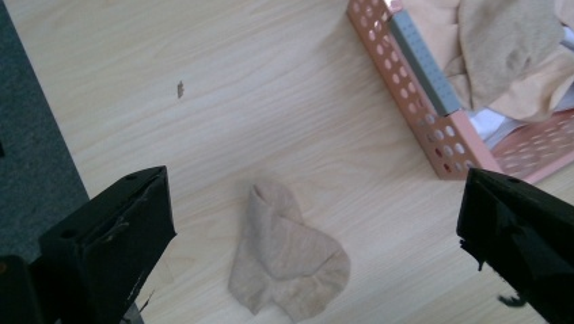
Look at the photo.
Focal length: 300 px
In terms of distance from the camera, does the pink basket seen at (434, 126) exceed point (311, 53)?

No

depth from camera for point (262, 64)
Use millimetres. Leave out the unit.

281

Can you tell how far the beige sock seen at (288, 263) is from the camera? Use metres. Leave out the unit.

0.26

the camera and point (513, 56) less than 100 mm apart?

No

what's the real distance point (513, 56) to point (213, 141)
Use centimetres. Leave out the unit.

27

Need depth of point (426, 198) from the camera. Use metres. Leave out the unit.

0.28

